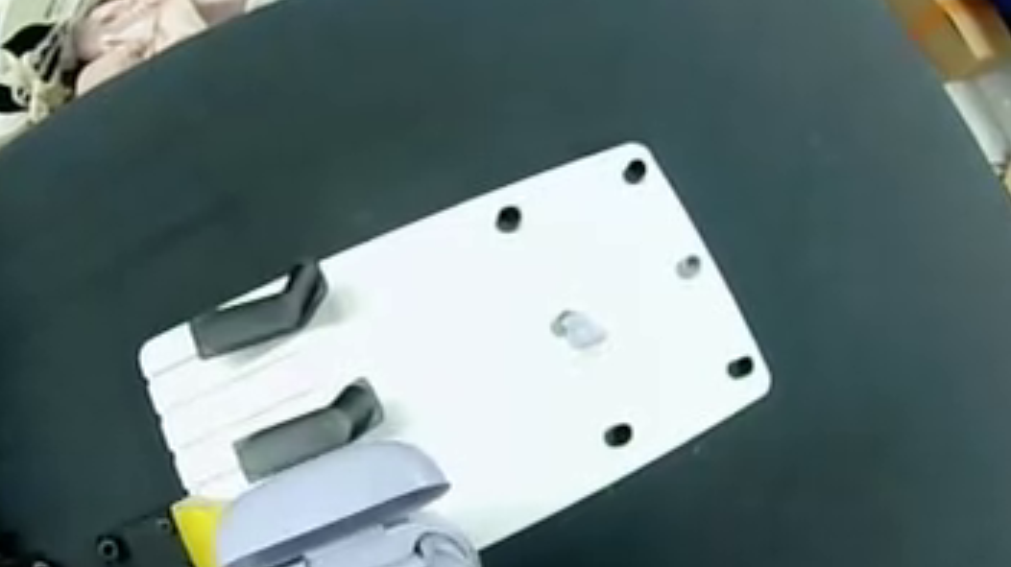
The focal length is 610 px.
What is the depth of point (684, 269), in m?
0.298
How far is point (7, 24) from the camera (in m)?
0.476
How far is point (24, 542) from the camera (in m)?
0.275
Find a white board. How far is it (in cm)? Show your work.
Position in the image: (557, 346)
Edge pixels: (389, 234), (521, 528)
Apparent span = sqrt((521 - 389)**2 + (528 - 234)**2) = 322 px
Real span ~ 15.8 cm
Distance from the camera = focal length * real span / apparent span = 610 * 15.8 / 322 = 29.9 cm
